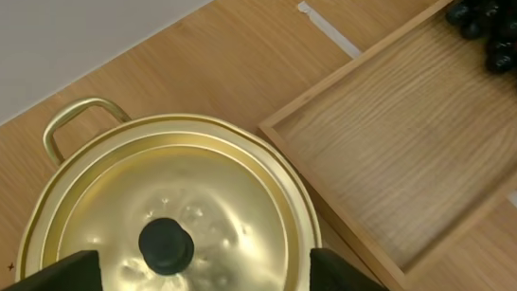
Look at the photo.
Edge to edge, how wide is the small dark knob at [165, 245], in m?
Somewhere near 0.025 m.
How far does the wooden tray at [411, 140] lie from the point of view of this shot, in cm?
About 30.2 cm from the camera.
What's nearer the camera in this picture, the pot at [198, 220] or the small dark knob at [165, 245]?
The small dark knob is the nearer one.
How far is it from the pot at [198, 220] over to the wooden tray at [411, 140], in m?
Approximately 0.194 m.
